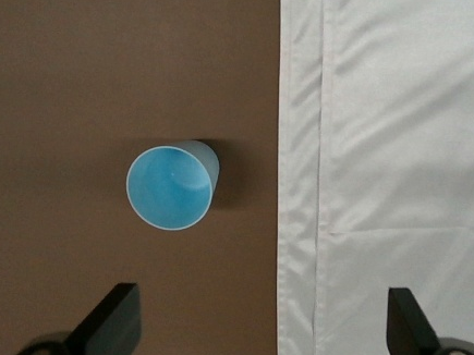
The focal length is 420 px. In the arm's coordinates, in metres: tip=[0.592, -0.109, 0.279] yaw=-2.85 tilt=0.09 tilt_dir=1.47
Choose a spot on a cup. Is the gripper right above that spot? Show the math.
Cup: pixel (172, 179)
Spot straight below the gripper: (291, 158)
Gap right in the image ~ -0.126 m
Gap up in the image ~ -0.021 m
Image right, in the arm's axes = (cos(yaw), sin(yaw)) = (cos(-2.85), sin(-2.85)) = (-0.958, -0.287)
Image up, in the arm's axes = (-sin(yaw), cos(yaw)) = (0.287, -0.958)
Move = gap right * image right + gap up * image up = -0.126 * (-0.958, -0.287) + (-0.021) * (0.287, -0.958) = (0.115, 0.056) m
New position = tip + move = (0.592, -0.109) + (0.115, 0.056) = (0.707, -0.053) m
Distance to move = sqrt(0.115**2 + 0.056**2) = 0.128 m
Lined up (within 0.02 m)? 0.128 >= 0.02, so no
